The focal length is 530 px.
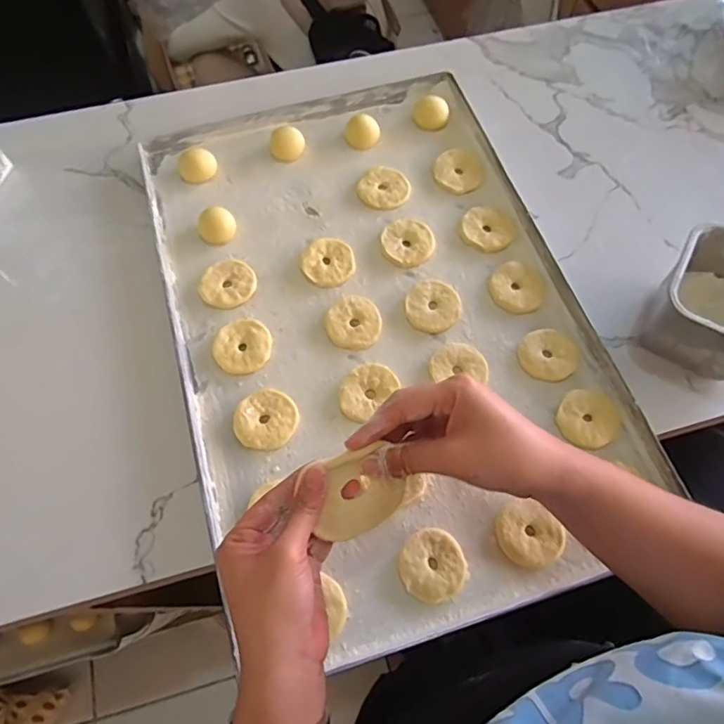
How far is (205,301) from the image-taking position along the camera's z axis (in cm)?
56.2

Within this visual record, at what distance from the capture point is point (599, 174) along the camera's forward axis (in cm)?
64.6

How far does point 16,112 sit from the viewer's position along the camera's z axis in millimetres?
1242

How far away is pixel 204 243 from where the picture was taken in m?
0.594

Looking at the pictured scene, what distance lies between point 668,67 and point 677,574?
701mm

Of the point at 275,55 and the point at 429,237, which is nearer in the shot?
the point at 429,237

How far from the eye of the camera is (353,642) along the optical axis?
43.5cm

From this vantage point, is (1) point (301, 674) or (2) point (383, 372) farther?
(2) point (383, 372)

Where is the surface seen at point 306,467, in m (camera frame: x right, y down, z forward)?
(-0.037, 0.069, 0.346)

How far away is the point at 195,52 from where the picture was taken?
4.323 ft

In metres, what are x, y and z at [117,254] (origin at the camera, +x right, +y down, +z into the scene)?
(-0.270, -0.119, 0.584)

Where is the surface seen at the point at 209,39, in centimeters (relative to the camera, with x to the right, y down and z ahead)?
(-37.1, -78.3, 128.4)

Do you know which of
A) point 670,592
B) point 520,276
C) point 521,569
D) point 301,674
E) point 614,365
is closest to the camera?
point 301,674

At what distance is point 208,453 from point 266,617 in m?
0.229

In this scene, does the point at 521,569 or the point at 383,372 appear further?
the point at 383,372

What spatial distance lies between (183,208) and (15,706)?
3.509ft

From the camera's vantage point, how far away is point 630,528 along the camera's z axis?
0.325 m

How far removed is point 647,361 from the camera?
541 millimetres

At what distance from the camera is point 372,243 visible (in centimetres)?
59.6

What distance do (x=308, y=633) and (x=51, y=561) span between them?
305 mm

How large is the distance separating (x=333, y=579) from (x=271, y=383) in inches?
7.62

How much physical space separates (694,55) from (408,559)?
0.782 meters

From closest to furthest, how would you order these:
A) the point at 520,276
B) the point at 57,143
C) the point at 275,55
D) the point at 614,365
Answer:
the point at 614,365, the point at 520,276, the point at 57,143, the point at 275,55
